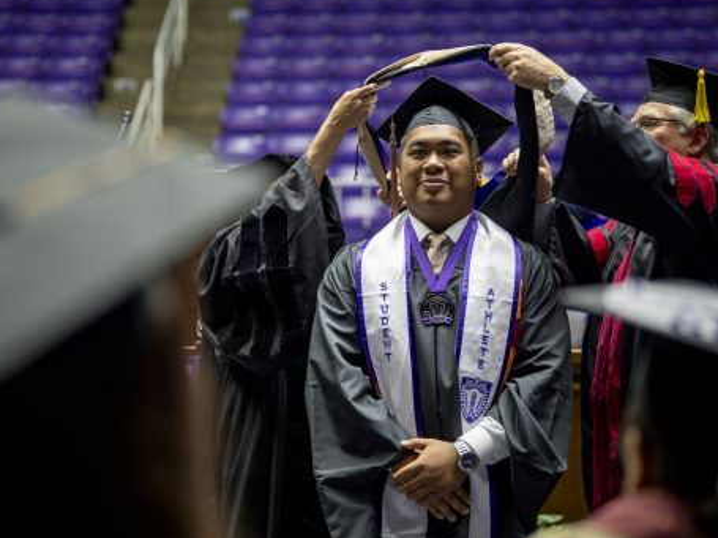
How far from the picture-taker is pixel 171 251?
34.6 inches

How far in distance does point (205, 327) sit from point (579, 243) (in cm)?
144

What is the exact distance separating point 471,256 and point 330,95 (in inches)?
266

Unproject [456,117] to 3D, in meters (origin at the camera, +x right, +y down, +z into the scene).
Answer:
(0.35, -0.54, 3.64)

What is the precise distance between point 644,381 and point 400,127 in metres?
2.58

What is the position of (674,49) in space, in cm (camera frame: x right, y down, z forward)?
(306, -213, 998)

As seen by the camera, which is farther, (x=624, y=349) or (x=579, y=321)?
(x=579, y=321)

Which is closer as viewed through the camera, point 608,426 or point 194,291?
point 608,426

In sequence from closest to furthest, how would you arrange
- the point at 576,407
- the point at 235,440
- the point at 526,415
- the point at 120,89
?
the point at 526,415, the point at 235,440, the point at 576,407, the point at 120,89

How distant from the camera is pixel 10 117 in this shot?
97 centimetres

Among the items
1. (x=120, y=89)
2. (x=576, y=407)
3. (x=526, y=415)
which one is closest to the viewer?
(x=526, y=415)

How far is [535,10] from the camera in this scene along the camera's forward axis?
10838 mm

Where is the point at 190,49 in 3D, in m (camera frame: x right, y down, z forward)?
(-1.88, -2.44, 11.34)

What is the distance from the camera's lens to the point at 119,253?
852 mm

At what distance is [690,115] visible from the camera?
3.64m

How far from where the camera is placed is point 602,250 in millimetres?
3829

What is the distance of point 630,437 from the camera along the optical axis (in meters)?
1.26

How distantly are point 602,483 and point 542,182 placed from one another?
3.65ft

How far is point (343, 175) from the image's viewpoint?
8.67m

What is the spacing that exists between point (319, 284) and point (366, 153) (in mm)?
654

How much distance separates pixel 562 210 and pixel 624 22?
7475 millimetres

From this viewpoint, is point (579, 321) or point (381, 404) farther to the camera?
point (579, 321)

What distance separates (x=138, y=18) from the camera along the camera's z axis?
38.1 ft
